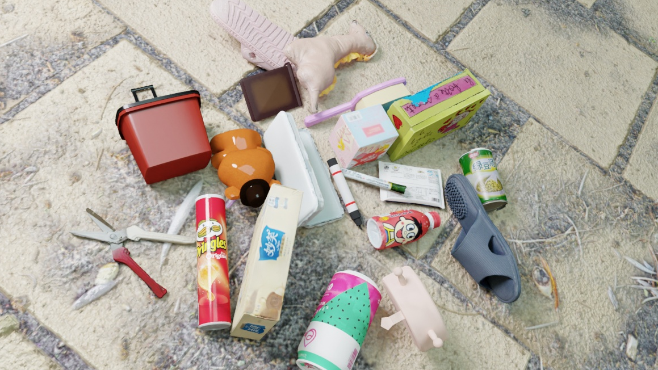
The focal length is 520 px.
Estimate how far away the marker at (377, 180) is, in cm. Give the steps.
Opposite edges: (341, 171), (405, 190)
Actual span across the line of sight: about 12.9 cm
Span in the image = sqrt((405 - 341)^2 + (190 - 171)^2) = 67 px
Distance = focal length * actual span / span in the image = 520 * 12.9 / 67 = 100.1 cm
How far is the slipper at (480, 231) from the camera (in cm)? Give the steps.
Opposite edges: (445, 184), (517, 299)
Actual span across the line of sight: about 25.4 cm
Span in the image = sqrt((517 - 445)^2 + (299 - 184)^2) = 136 px
Distance = focal length * actual span / span in the image = 520 * 25.4 / 136 = 97.1 cm
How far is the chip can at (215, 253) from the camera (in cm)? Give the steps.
Opposite edges: (211, 194), (214, 330)
Actual span across the line of sight: about 22.3 cm
Span in the image = sqrt((214 - 211)^2 + (330 - 194)^2) = 136 px
Distance = focal length * actual span / span in the image = 520 * 22.3 / 136 = 85.3 cm
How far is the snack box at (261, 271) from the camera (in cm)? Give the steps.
Opposite edges: (287, 187), (250, 339)
Actual span across the line of sight: about 24.6 cm
Span in the image = sqrt((287 - 250)^2 + (339 - 187)^2) = 156 px
Distance = focal length * actual span / span in the image = 520 * 24.6 / 156 = 82.0 cm
